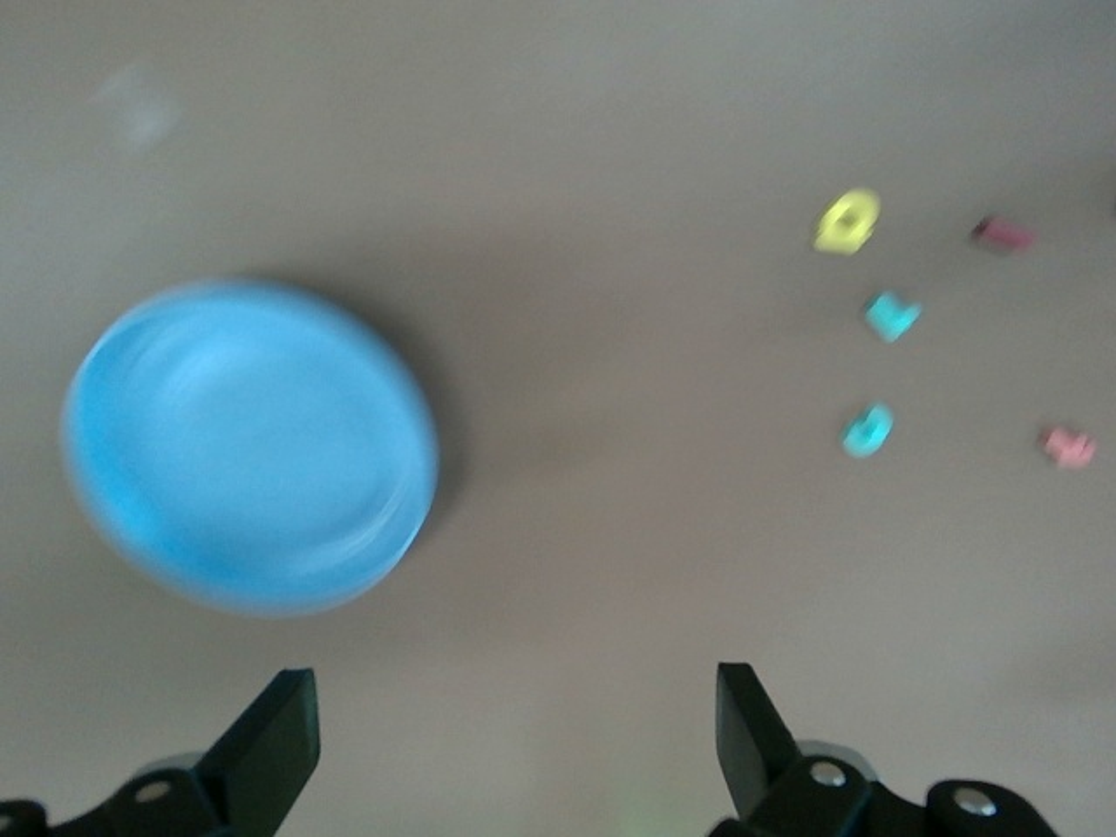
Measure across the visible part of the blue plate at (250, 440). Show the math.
Actual size ~ 19.6 cm
Opposite edges: (84, 363), (417, 529)
Size in pixels = sqrt((417 - 84)**2 + (529 - 363)**2) = 372 px
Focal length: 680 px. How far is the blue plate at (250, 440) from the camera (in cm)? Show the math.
Distance = focal length * actual size / size in pixels = 680 * 19.6 / 372 = 35.8 cm
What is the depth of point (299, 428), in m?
0.393
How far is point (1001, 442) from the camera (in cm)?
41.5
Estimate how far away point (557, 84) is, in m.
0.327
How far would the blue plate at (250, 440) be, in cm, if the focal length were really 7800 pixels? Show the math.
Distance = focal length * actual size / size in pixels = 7800 * 19.6 / 372 = 411.0 cm
